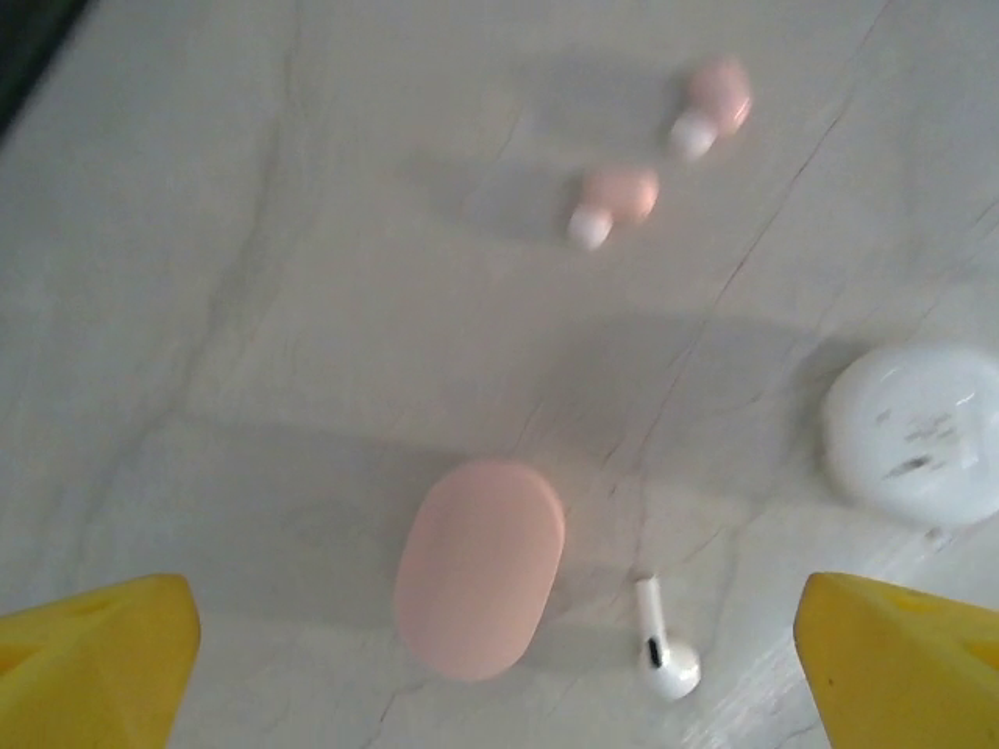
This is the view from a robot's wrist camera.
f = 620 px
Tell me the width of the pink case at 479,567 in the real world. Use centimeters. 4.0 centimeters
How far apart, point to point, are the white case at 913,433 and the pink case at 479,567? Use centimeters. 11.5 centimeters
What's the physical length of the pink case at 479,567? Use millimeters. 60 millimeters
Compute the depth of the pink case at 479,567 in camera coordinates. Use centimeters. 16.1 centimeters
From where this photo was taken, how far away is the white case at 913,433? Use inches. 6.0 inches
